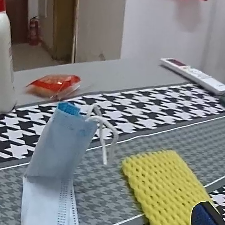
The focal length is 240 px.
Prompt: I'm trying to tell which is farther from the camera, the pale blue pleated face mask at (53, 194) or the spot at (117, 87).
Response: the spot at (117, 87)

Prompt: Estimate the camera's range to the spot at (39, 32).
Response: 3412 mm

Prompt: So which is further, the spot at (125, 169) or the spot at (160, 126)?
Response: the spot at (160, 126)

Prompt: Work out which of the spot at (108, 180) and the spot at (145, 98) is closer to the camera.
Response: the spot at (108, 180)

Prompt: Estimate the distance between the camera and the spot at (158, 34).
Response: 1485 mm

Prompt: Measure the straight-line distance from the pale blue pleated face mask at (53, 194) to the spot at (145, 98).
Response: 254 mm

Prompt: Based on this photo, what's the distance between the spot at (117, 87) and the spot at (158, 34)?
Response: 1191 mm

